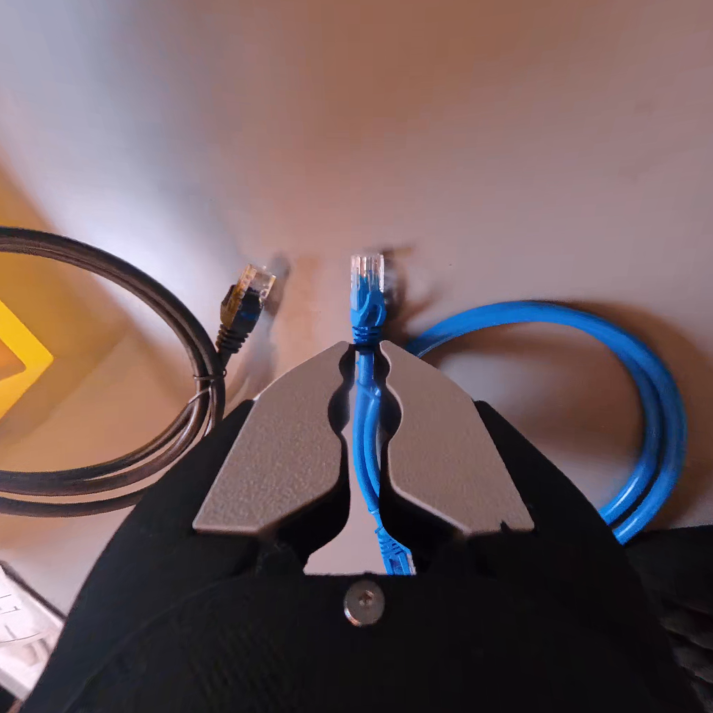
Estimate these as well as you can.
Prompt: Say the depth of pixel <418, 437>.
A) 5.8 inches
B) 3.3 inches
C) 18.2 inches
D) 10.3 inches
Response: B

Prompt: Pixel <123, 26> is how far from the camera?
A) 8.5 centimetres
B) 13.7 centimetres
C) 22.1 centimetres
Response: B

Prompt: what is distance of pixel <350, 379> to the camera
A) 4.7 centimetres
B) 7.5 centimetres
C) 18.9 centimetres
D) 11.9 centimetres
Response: D

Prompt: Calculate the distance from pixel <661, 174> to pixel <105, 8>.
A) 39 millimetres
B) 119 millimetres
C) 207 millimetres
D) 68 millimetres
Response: C

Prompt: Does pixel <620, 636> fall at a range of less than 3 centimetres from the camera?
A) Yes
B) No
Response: B

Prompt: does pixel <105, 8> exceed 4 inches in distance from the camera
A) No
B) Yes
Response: B

